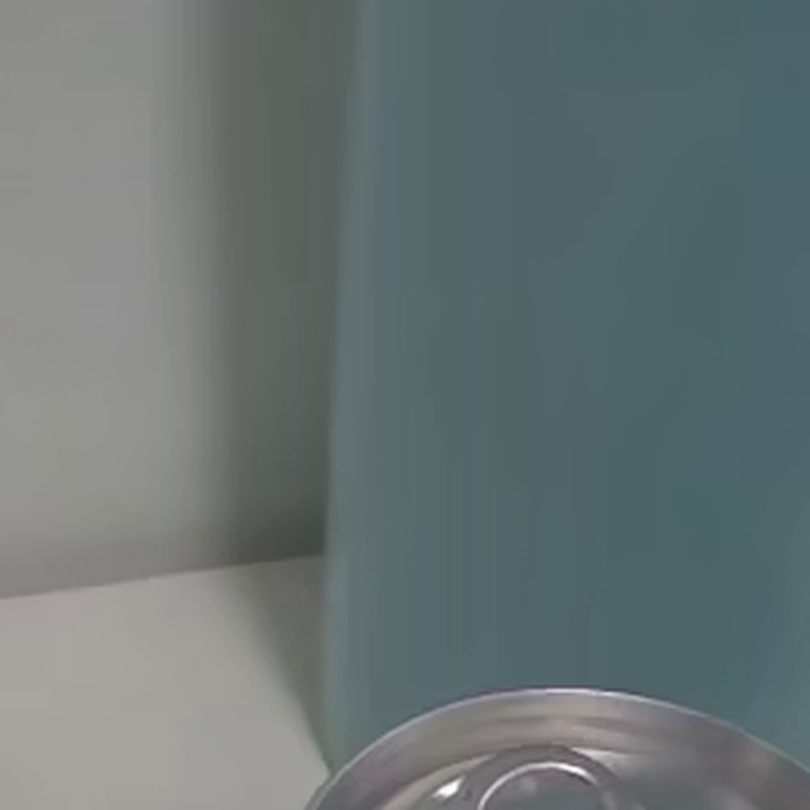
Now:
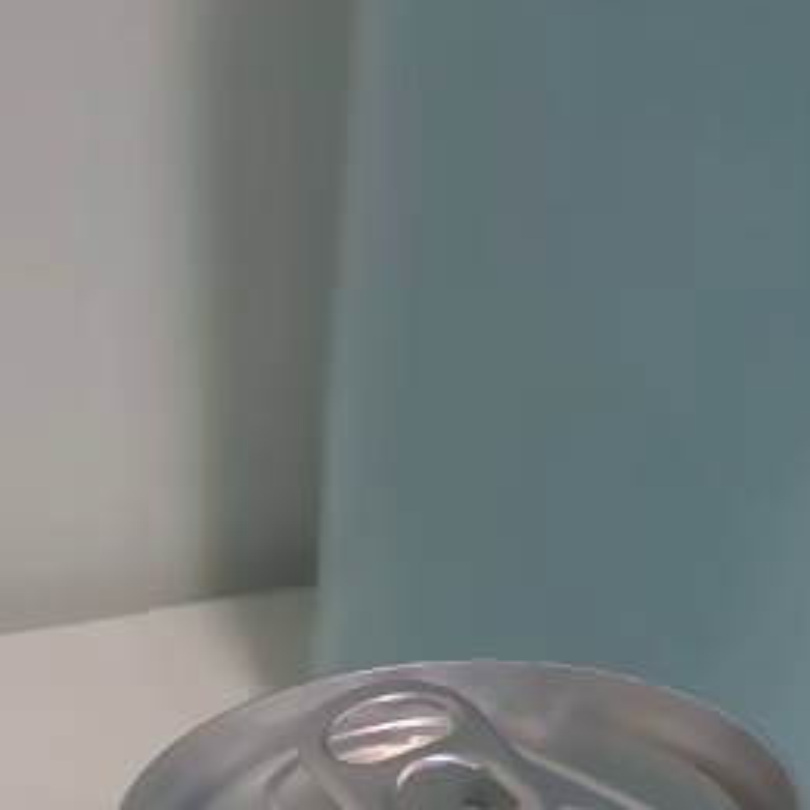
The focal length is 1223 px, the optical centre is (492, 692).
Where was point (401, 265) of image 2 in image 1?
[387, 198]
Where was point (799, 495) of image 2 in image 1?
out of view
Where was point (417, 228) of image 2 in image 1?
[401, 155]
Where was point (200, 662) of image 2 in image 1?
[200, 631]
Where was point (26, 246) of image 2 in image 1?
[12, 189]
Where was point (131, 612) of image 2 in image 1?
[133, 579]
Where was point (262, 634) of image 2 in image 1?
[267, 603]
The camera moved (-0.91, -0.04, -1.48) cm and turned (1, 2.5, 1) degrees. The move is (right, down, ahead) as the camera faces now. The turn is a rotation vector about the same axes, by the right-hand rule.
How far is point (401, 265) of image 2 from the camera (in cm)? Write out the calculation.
In image 1: (387, 198)
Lens distortion: small
Without the rotation = (387, 198) rotated by (-1, -2.5, -1) degrees = (325, 223)
Disparity in x = 325 - 401 = -76 px
Pixels from centre = 325 - 492 = -167 px
Depth = (focal length * move right - pixels from centre * move ahead) / disparity = (1223 * (-0.91) - (-167) * (-1.48)) / (-76) = (-1112.93 - 247.16) / (-76) = -1360.09 / (-76) = 17.9 cm
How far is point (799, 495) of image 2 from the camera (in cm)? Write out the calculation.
In image 1: out of view, so can't triangulate
Estimated depth ≈ 16.3 cm
